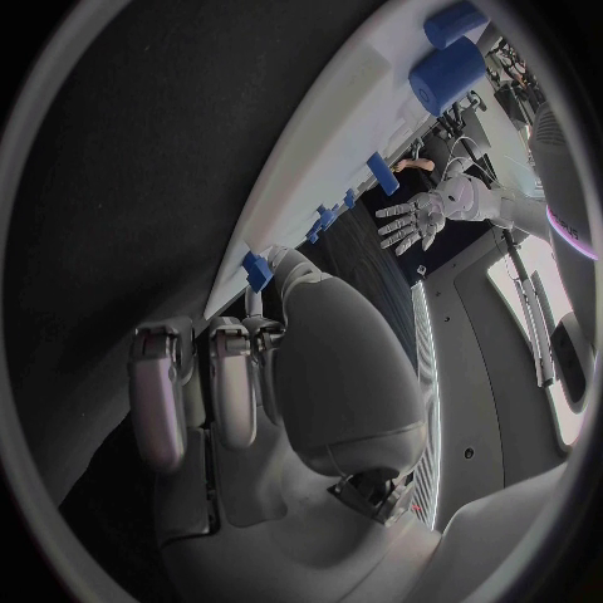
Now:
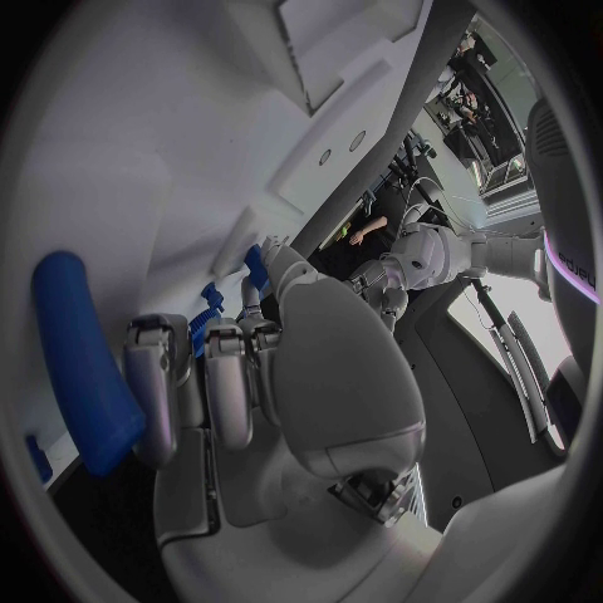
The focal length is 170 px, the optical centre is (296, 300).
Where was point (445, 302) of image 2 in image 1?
[485, 263]
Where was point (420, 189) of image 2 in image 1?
[465, 144]
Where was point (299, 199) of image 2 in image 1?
[391, 147]
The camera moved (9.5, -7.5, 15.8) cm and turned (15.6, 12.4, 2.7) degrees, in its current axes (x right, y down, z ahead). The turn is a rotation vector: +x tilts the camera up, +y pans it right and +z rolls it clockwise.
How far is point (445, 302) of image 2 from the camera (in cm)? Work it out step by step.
Same point in image 1: (485, 263)
Lens distortion: too large to triangulate
Depth ≈ 183.4 cm
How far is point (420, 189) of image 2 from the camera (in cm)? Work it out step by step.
Same point in image 1: (465, 144)
Lens distortion: too large to triangulate
Depth ≈ 59.0 cm
